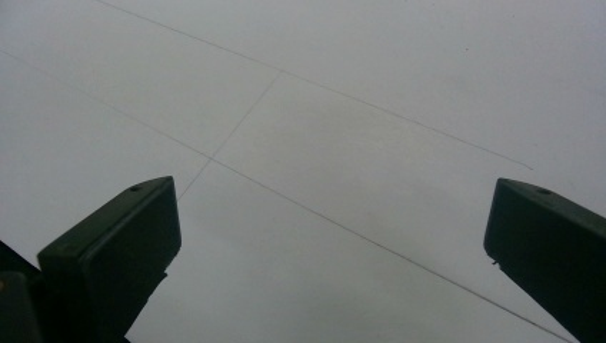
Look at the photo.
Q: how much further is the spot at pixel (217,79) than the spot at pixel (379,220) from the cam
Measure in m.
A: 0.061 m farther.
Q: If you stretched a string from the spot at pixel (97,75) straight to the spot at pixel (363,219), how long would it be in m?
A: About 0.244 m apart.
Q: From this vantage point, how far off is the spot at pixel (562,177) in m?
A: 0.194 m, roughly.
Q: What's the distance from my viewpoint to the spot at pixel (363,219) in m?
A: It's roughly 0.188 m from the lens.
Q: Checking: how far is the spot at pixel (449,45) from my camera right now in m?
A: About 0.254 m from the camera.
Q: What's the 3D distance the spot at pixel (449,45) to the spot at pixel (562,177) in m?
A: About 0.131 m.
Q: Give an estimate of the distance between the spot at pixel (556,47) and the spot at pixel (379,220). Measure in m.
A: Best guess: 0.213 m.
